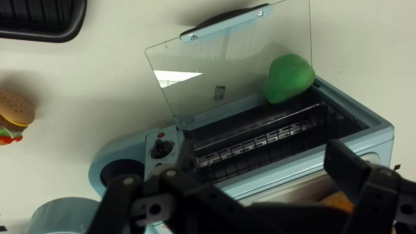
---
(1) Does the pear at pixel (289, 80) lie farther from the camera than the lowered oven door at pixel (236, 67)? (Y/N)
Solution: N
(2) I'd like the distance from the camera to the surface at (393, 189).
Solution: 10 centimeters
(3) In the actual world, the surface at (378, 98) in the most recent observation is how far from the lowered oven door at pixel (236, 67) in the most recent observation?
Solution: 35 centimeters
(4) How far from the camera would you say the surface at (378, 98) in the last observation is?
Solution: 54 centimeters
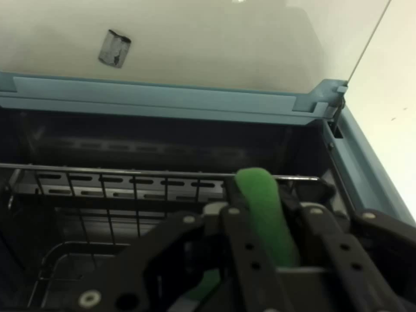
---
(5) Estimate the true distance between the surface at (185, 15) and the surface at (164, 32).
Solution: 2 centimeters
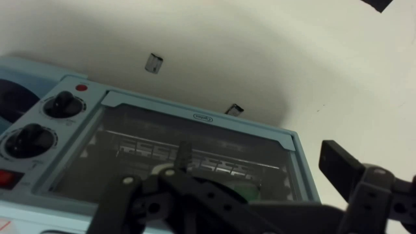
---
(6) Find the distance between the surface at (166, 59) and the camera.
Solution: 32 centimeters
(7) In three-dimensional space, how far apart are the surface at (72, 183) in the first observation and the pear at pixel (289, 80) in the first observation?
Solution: 47 centimeters
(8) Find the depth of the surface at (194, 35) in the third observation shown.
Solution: 29 centimeters
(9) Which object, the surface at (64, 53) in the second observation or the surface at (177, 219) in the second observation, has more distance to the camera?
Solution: the surface at (64, 53) in the second observation
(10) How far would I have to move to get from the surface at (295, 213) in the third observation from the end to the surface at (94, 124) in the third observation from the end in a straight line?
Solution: 43 centimeters
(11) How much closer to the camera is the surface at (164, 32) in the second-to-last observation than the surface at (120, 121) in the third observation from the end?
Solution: 22 centimeters
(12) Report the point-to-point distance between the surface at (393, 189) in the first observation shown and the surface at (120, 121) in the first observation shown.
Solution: 42 centimeters
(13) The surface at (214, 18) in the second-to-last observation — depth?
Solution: 23 centimeters
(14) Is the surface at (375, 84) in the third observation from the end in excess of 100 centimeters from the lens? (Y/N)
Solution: N
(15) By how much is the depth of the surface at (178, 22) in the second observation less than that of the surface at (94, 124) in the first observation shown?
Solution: 22 centimeters
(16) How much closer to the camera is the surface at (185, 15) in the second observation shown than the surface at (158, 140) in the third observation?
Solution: 6 centimeters
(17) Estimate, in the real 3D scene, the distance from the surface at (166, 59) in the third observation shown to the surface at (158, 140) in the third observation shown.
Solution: 11 centimeters
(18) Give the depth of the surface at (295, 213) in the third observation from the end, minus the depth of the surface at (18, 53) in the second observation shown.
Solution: -15 centimeters
